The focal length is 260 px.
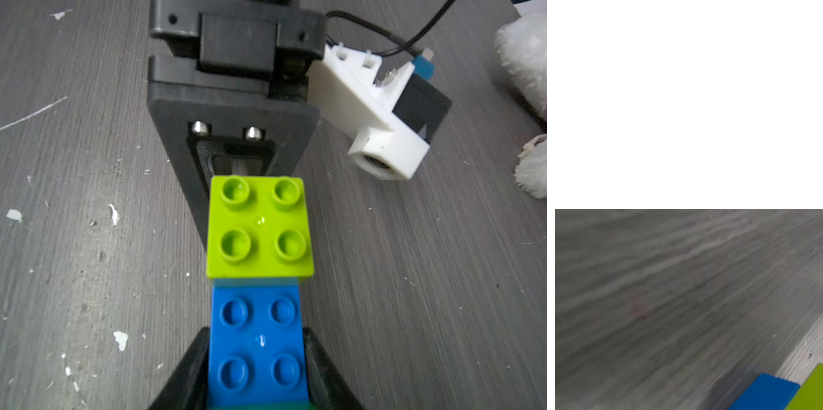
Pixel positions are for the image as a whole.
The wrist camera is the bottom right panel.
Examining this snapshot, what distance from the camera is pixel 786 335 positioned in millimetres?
104

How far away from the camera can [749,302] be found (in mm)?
83

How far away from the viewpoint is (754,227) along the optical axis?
0.080m

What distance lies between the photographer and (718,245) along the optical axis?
0.233 ft

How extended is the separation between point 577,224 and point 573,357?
2.1 cm

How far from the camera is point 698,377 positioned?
0.234ft

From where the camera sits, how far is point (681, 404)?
0.069 m

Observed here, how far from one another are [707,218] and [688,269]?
0.043 ft

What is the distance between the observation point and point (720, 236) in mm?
71

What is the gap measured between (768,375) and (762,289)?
1.29 inches

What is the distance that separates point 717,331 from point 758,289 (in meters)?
0.023

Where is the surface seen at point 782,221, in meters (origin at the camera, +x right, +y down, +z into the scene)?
(0.033, -0.030, 0.090)

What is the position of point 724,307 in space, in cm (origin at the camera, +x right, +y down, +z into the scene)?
(1.0, -0.1, 7.5)

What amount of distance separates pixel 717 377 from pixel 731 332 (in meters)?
0.014

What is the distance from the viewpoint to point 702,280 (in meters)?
0.069

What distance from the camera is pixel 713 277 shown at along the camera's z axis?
7.1 cm

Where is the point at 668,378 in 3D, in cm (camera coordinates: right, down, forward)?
(-0.4, 1.5, 6.5)
